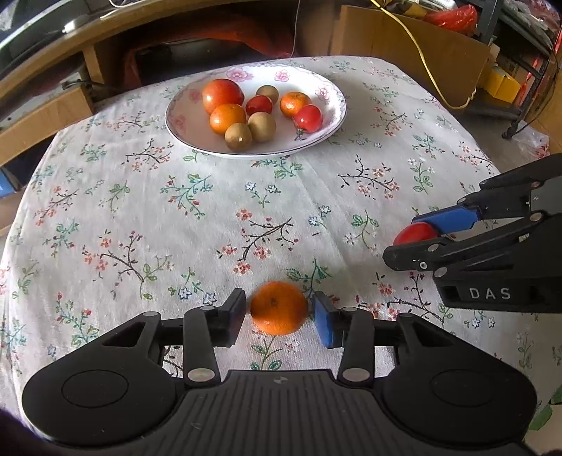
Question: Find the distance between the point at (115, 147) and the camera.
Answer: 24.7 cm

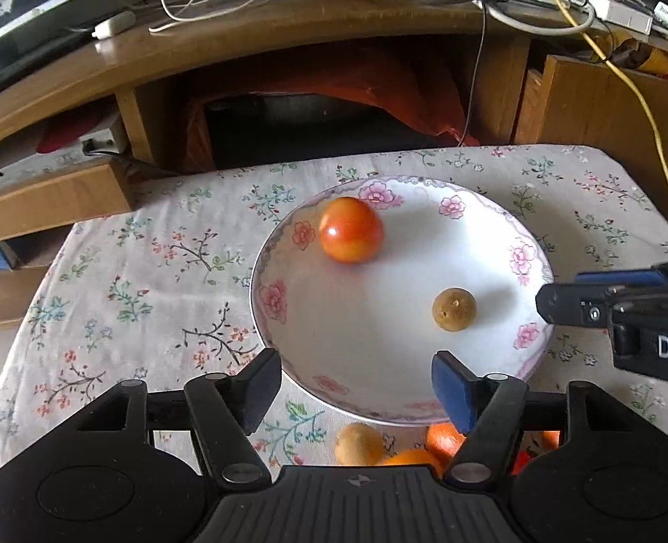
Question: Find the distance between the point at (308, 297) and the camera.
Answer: 24.5 cm

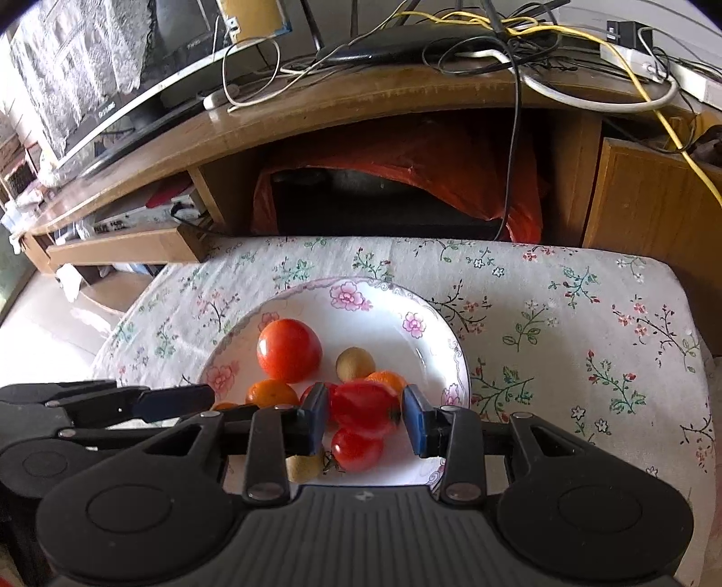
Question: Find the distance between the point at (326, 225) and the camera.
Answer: 38.7 cm

